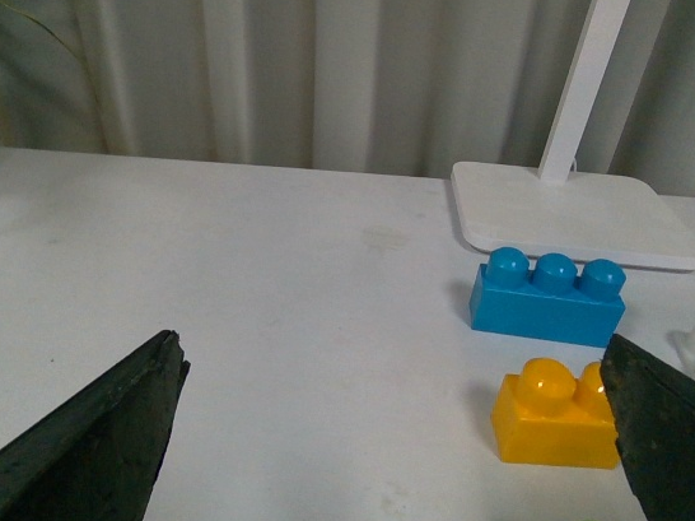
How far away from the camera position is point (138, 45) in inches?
21.97

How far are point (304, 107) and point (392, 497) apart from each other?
1.583 feet

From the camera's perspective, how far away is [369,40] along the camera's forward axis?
543 millimetres

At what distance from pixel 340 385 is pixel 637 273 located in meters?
0.30

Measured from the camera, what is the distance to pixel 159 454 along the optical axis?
9.0cm

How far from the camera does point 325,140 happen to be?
2.031ft

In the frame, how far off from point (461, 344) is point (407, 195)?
0.23 meters

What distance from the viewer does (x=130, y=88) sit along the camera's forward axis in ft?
1.90

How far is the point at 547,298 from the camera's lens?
1.121 ft

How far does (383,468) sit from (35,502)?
9.20 inches

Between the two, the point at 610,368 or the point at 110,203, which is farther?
the point at 110,203

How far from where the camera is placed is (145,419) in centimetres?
8.3

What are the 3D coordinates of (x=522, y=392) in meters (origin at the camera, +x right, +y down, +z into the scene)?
(0.089, 0.067, 0.260)

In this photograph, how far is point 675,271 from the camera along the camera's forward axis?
0.45m

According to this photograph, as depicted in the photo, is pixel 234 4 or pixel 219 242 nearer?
pixel 219 242

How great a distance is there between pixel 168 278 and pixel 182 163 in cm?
22.3

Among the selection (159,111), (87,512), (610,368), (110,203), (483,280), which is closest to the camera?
(87,512)

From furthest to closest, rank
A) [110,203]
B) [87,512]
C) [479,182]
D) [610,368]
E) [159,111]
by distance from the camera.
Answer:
[159,111]
[479,182]
[110,203]
[610,368]
[87,512]

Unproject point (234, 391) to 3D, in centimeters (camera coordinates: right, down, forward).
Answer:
(-6.9, 8.0, 30.8)

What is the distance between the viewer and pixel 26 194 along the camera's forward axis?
488 millimetres

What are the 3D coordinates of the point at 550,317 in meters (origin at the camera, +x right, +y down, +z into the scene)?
(0.139, 0.039, 0.350)

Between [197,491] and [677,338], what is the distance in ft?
1.14

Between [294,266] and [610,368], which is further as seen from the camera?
[294,266]
